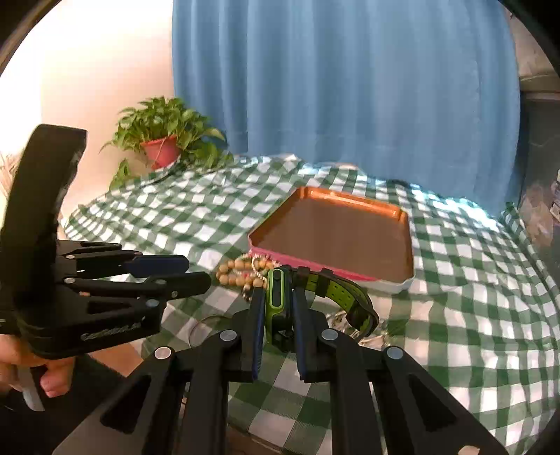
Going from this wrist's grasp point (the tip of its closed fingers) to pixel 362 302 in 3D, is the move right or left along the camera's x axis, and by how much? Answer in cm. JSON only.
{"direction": "right", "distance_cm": 4.7}

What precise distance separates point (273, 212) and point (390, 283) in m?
0.238

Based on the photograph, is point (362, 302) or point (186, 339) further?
point (186, 339)

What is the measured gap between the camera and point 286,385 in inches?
6.41

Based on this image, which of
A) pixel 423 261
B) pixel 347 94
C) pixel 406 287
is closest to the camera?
pixel 406 287

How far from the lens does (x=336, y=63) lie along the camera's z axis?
45.6 centimetres

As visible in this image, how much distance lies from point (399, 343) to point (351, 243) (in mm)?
191

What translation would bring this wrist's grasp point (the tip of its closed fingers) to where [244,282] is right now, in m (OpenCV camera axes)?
(-0.045, 0.019, 0.134)

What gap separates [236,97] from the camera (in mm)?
622

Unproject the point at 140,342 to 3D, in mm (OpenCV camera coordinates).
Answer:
(-159, 120, 189)

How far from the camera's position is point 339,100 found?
0.526m

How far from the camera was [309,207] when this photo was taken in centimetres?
44.7

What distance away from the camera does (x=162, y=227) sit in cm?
38.9

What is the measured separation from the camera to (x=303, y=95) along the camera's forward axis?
0.546m

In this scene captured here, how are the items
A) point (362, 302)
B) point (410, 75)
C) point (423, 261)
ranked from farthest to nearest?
1. point (410, 75)
2. point (423, 261)
3. point (362, 302)

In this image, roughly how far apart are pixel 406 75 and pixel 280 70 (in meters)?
0.392

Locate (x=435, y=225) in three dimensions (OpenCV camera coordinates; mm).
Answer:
(328, -26, 366)

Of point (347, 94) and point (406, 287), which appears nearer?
point (406, 287)

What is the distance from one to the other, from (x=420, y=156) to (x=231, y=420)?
0.638 m

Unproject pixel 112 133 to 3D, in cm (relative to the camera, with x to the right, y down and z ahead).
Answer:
(-62.9, -39.5, 55.5)

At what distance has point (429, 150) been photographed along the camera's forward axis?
16.71 inches

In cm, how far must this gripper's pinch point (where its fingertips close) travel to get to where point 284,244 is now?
21.4

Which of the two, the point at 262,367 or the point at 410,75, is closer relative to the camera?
the point at 262,367

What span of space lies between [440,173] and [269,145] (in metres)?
0.549

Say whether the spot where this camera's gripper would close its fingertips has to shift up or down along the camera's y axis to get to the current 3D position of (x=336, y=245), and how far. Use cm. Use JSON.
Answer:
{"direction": "up", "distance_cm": 2.4}

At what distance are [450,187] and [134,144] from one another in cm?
101.8

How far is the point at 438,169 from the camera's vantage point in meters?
0.432
